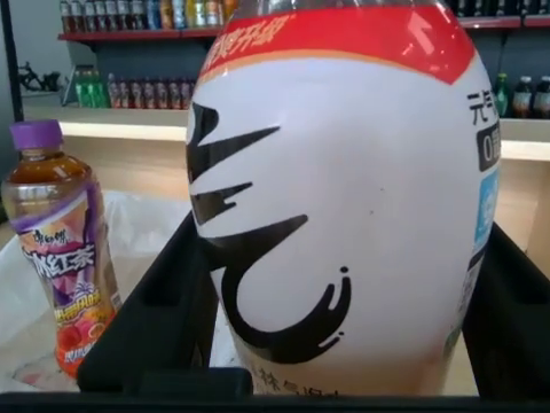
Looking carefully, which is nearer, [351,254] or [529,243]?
[351,254]

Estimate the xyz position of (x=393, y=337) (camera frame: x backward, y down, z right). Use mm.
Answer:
(-75, 27, 24)

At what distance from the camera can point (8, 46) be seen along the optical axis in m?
0.52

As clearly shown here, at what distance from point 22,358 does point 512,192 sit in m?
0.56

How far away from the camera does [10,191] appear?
27.2 centimetres

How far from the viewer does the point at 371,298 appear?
0.234 feet

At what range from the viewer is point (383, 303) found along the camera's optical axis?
7.2 cm

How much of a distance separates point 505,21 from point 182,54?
4.863 ft

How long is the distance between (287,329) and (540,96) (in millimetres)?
1824

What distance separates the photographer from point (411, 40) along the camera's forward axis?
0.06 metres

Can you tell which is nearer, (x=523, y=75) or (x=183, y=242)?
(x=183, y=242)

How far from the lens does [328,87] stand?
62mm

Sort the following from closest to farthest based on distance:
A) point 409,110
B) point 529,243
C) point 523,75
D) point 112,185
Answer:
point 409,110 < point 529,243 < point 112,185 < point 523,75

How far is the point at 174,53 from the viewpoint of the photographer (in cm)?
193.3

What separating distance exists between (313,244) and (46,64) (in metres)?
3.97

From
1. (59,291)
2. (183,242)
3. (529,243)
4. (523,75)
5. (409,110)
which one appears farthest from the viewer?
(523,75)

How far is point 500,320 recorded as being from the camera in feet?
0.24

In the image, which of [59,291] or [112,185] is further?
[112,185]

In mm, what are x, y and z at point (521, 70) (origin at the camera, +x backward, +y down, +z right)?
(-1562, -604, 1094)

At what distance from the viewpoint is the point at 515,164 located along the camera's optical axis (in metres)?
0.44

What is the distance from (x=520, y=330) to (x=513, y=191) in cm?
46.4

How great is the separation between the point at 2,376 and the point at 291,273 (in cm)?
37.2

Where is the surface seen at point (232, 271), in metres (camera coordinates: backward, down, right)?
(-0.078, 0.013, -0.009)
